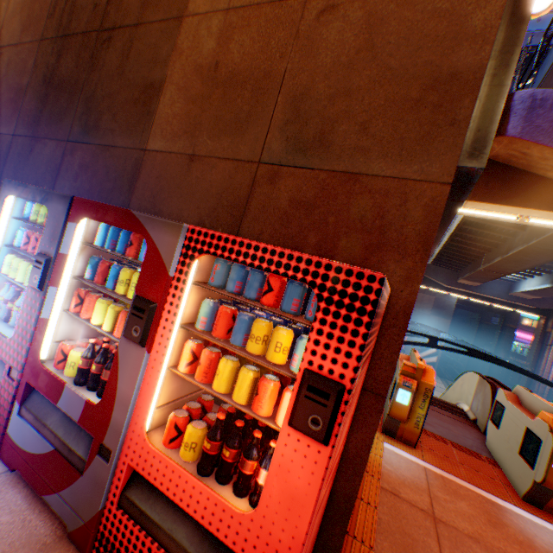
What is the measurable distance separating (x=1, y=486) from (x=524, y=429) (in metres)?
5.88

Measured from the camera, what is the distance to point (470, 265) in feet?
97.3

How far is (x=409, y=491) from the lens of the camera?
122 inches

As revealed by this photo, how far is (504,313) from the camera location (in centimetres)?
4541

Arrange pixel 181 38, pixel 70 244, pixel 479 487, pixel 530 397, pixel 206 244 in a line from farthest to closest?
pixel 530 397, pixel 479 487, pixel 181 38, pixel 70 244, pixel 206 244

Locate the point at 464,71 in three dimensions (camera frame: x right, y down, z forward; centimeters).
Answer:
(128, -140, 188)

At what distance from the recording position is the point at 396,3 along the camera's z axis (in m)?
2.12

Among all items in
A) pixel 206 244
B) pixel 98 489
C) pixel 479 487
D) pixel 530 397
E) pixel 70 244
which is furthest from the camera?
pixel 530 397

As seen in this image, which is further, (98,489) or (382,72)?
(382,72)

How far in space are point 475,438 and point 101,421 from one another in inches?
249

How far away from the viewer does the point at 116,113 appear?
11.0ft

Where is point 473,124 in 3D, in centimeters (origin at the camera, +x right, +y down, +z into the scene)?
(149, -114, 208)

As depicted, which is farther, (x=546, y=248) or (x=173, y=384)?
(x=546, y=248)

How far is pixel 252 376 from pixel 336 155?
1.74m

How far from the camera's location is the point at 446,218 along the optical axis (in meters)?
3.17

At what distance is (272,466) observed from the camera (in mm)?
1247

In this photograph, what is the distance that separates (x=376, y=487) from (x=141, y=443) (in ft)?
8.70

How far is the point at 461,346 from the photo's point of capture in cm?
1800

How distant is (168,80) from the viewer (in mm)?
3047

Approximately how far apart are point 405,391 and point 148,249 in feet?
12.9

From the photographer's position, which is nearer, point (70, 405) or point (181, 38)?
point (70, 405)

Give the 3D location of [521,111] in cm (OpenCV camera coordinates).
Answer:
(705, -474, 796)

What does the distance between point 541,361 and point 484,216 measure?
1321 inches
